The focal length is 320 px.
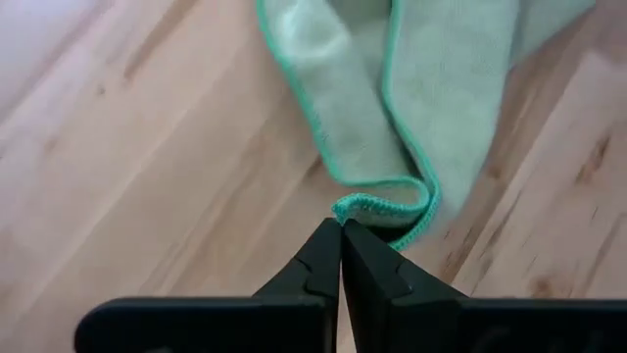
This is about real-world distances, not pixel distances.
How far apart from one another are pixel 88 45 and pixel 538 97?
0.328m

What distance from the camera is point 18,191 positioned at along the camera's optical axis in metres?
0.196

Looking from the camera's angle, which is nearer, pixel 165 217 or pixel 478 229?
pixel 165 217

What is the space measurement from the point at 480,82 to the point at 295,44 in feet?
0.419

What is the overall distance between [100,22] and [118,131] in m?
0.076

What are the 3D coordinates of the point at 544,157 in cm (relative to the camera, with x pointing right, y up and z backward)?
(17.6, 1.7, -24.1)

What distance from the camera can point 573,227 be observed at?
23.9 cm

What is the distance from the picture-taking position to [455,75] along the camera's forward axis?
0.213 metres

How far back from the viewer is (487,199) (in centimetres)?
23.3

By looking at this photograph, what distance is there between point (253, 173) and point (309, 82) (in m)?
0.070

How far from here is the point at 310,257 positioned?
0.245 feet

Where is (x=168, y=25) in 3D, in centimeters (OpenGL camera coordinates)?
(-10.1, 10.5, -21.6)

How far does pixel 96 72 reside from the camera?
8.16 inches

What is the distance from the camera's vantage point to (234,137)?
215 mm

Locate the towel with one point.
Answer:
[371,207]

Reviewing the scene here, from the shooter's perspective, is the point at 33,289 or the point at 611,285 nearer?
the point at 33,289

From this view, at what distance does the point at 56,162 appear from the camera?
0.200 m
